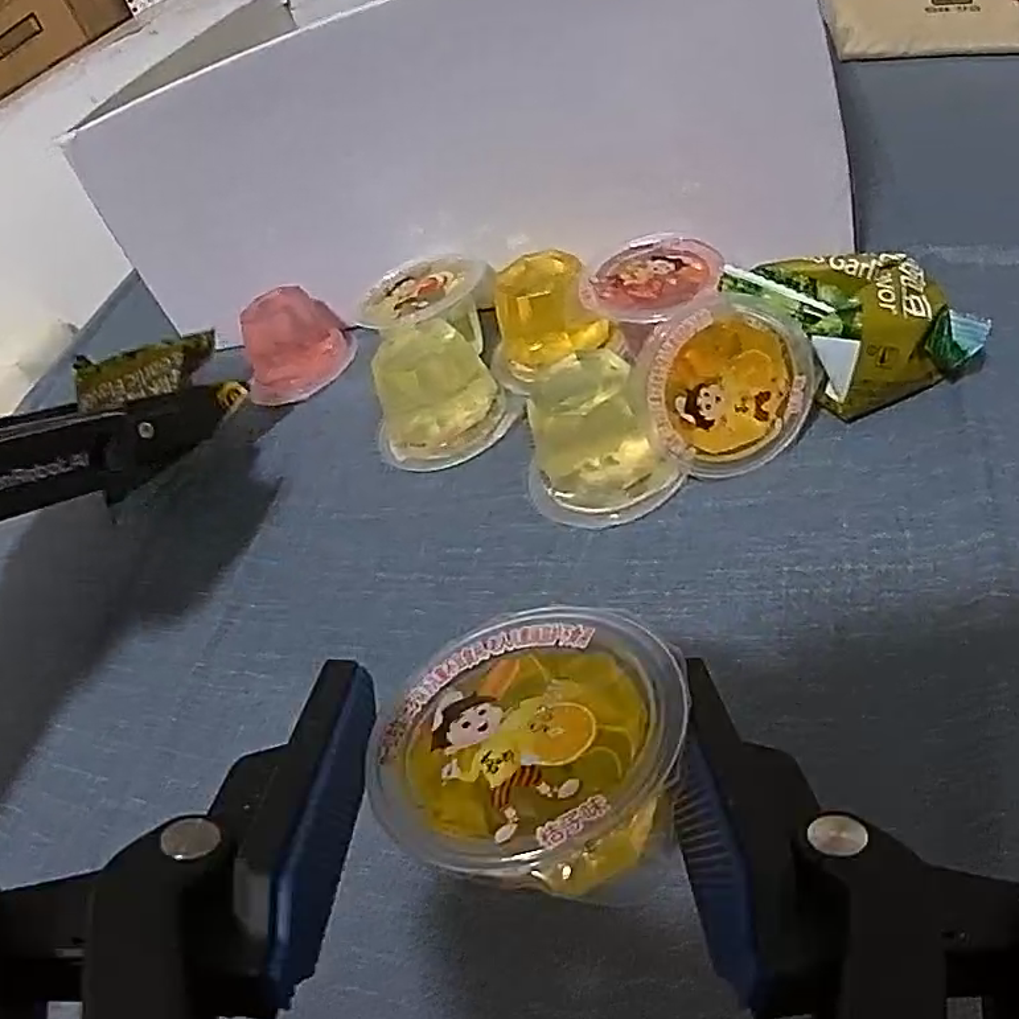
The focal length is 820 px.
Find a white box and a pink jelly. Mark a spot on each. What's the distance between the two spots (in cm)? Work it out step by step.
White box: pixel (496, 143), depth ≈ 24.4 cm
Pink jelly: pixel (291, 341), depth ≈ 29.4 cm
Gap across the image ≈ 9.5 cm
Depth gap = 29.4 - 24.4 = 5.0 cm
Total distance = √(gap across the image² + depth gap²) = √(9.5² + 5.0²) = 10.7 cm
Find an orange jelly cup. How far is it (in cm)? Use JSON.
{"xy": [529, 757], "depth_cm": 10.9}
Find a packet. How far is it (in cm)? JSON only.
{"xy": [139, 370], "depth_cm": 26.8}
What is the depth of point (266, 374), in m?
0.30
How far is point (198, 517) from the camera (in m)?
0.27
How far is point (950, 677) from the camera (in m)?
0.15
